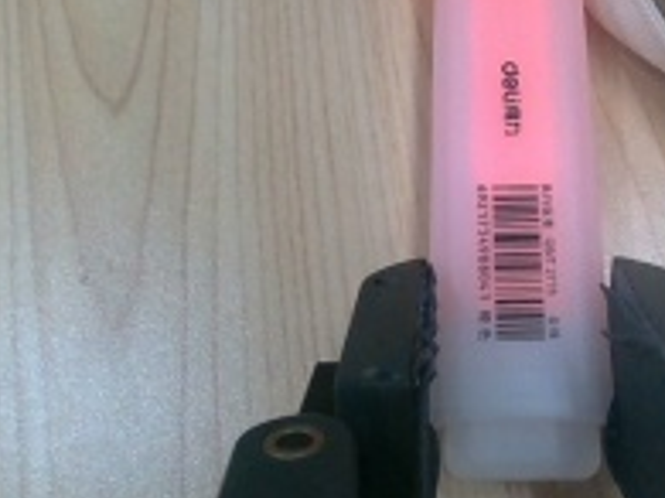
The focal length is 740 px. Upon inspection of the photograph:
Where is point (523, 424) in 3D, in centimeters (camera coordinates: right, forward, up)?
(2.2, 8.2, -2.0)

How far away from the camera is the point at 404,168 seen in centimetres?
12.4

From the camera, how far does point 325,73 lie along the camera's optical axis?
0.134m

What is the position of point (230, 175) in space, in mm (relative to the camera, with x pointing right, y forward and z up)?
(-16, 130, 12)

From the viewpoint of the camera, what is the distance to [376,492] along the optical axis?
71mm

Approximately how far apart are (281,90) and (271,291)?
37mm

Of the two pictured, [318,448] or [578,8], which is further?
[578,8]

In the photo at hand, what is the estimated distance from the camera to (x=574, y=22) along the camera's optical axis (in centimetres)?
11.8

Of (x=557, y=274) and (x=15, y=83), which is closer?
(x=557, y=274)

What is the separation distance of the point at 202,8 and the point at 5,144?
1.67 inches

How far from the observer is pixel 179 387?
0.388 ft

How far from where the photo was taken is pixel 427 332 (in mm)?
81

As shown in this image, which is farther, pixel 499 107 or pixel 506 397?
pixel 499 107

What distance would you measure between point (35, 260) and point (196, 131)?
0.111 ft

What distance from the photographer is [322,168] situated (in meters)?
0.127

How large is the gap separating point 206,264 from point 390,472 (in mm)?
63

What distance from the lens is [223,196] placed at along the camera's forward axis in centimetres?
12.9

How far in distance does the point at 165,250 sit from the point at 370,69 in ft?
0.153

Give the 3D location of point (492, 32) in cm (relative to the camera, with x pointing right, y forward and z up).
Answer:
(2.5, 11.5, 3.4)

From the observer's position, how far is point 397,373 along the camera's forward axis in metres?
0.070

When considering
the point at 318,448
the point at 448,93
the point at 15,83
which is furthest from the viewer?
the point at 15,83

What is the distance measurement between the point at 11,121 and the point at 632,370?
116 millimetres

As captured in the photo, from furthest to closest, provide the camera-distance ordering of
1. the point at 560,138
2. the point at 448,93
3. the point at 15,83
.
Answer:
1. the point at 15,83
2. the point at 448,93
3. the point at 560,138
